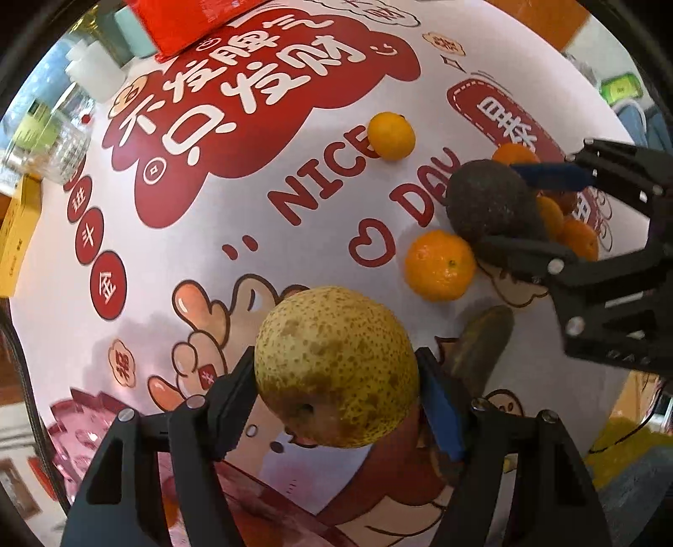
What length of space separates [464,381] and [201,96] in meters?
0.31

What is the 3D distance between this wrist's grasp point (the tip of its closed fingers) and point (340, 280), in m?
0.04

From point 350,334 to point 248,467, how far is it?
14.3cm

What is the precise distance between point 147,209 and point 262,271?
0.12m

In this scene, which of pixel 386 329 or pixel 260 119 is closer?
pixel 386 329

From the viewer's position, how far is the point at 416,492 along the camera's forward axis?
0.14m

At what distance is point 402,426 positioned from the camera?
145mm

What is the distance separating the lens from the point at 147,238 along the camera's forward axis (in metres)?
0.16

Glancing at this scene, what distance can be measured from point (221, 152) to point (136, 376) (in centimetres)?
18.7

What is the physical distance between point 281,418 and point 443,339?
0.360 feet

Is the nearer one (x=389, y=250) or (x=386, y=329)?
(x=386, y=329)

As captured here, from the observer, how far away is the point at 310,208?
16.1 cm

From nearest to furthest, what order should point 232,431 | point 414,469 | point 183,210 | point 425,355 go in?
point 232,431 < point 425,355 < point 414,469 < point 183,210

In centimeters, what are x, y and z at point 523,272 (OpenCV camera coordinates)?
(8.2, -0.6, 9.1)

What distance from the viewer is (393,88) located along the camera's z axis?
17.3 centimetres

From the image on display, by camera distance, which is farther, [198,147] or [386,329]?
[198,147]

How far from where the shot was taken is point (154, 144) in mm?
170

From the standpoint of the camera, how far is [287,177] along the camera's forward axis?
16.3 cm

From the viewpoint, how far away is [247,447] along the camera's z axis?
144 mm

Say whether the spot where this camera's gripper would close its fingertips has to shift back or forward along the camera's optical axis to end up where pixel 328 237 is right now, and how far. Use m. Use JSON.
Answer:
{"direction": "forward", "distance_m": 0.028}

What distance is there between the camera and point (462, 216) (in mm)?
124

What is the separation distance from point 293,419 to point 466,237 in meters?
0.12

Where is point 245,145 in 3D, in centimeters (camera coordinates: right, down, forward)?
(-6.8, -10.5, 16.7)

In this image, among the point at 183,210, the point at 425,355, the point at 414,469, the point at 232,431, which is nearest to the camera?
the point at 232,431

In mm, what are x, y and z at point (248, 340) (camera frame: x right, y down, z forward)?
(-53, 34, 152)

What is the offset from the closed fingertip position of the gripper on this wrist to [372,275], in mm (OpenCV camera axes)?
(23, -41, 25)

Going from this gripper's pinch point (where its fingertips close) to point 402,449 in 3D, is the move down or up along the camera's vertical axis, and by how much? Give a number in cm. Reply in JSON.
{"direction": "down", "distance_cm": 7.4}
